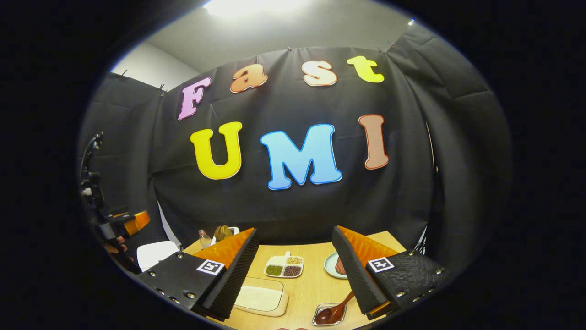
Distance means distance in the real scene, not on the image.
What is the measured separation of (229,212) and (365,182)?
0.72 meters

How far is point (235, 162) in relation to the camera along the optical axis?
2.261 ft

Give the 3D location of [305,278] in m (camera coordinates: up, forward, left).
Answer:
(-0.459, 0.390, -0.039)

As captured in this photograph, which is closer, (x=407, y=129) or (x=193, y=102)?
(x=407, y=129)

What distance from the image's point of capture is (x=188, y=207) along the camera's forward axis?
67.5 cm

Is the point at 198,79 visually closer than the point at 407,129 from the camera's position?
No

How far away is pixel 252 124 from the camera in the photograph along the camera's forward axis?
27.13 inches

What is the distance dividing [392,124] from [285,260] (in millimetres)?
924

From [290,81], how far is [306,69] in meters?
0.14

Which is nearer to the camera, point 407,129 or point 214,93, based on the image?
point 407,129

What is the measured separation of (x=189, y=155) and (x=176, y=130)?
0.22 metres

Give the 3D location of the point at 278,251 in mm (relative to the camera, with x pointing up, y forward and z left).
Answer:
(-460, 603, 81)

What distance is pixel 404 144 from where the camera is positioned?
0.62 m

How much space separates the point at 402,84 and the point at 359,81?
319mm

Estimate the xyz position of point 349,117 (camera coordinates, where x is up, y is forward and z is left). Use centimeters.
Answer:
(28.4, 66.4, -26.9)

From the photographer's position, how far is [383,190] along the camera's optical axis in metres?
0.65

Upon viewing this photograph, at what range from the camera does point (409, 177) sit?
610mm

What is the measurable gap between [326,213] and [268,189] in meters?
0.31

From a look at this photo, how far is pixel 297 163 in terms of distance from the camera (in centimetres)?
67.9

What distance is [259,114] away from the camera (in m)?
0.69

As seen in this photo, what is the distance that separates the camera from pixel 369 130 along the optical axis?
0.65m
